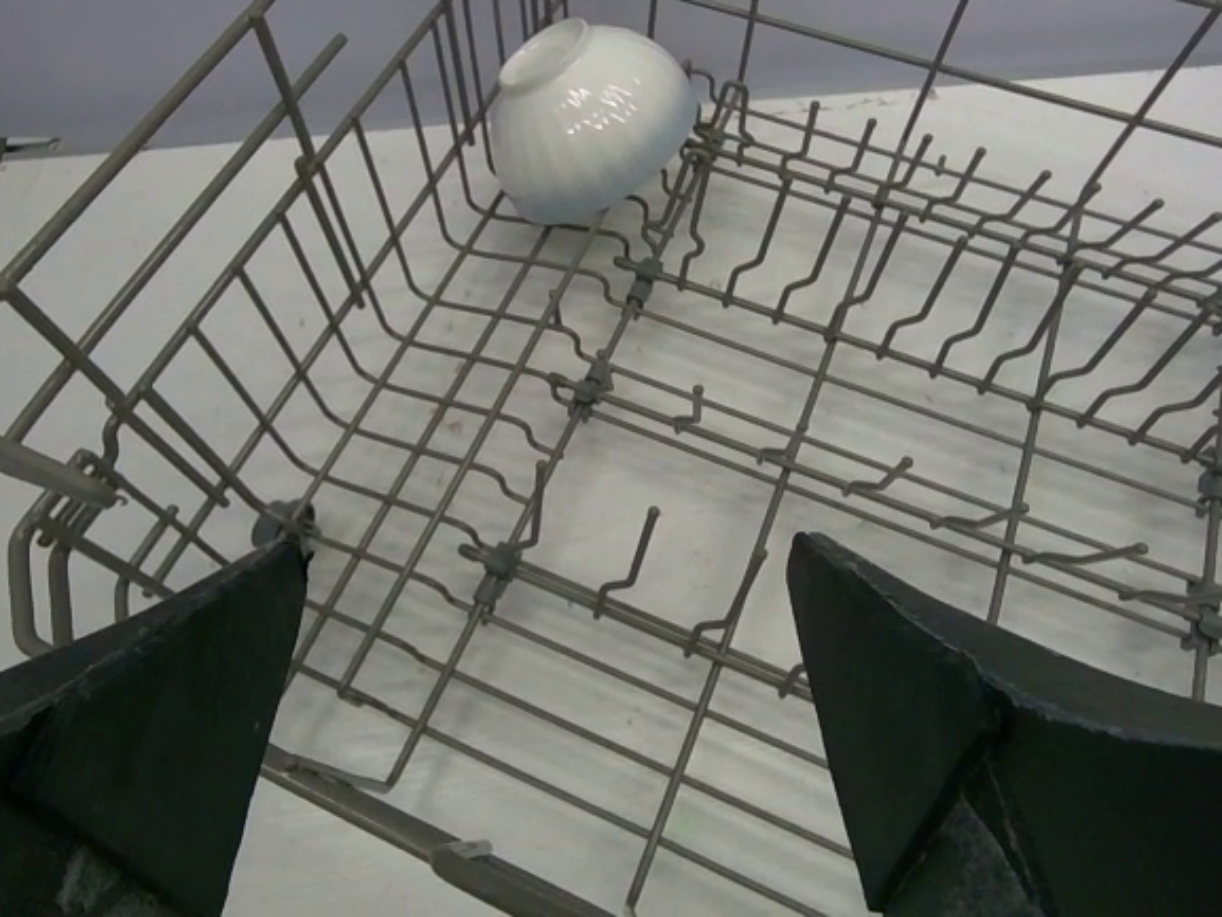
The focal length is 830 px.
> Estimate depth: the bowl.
41.3 centimetres
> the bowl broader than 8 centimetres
yep
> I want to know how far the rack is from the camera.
46.8 centimetres
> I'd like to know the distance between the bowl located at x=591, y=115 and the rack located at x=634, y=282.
9.6 centimetres
